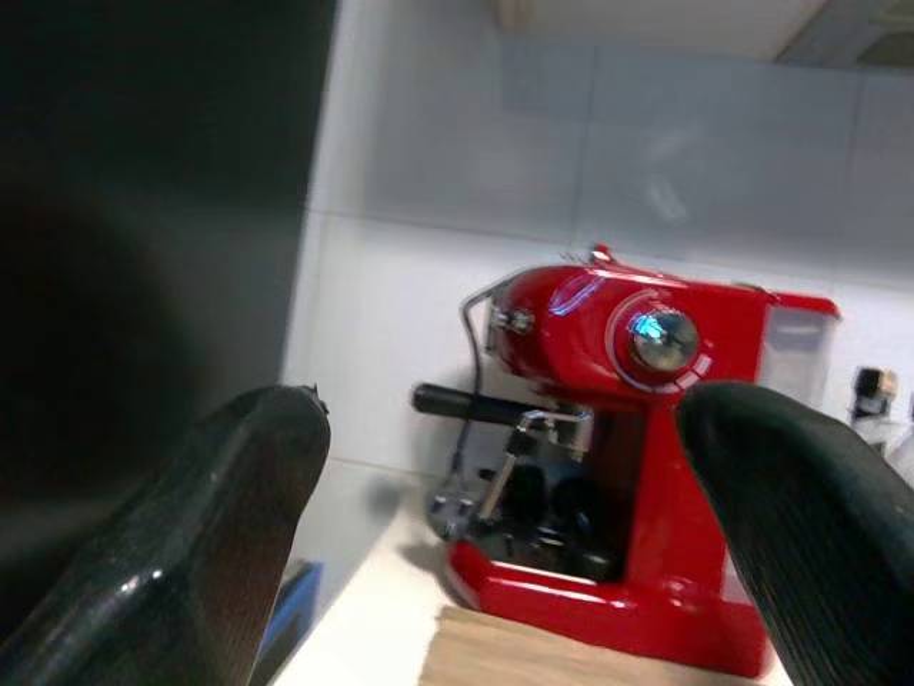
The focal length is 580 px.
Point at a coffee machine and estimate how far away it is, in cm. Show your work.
Pixel: (601, 553)
Edge pixels: (567, 634), (645, 268)
Size in the image = sqrt((645 - 567)^2 + (634 - 268)^2) = 374 px
Actual size: about 27.4 cm
Depth = focal length * actual size / size in the image = 580 * 27.4 / 374 = 42.5 cm
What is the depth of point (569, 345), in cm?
43.1
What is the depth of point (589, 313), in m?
0.430
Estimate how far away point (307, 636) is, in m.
0.377
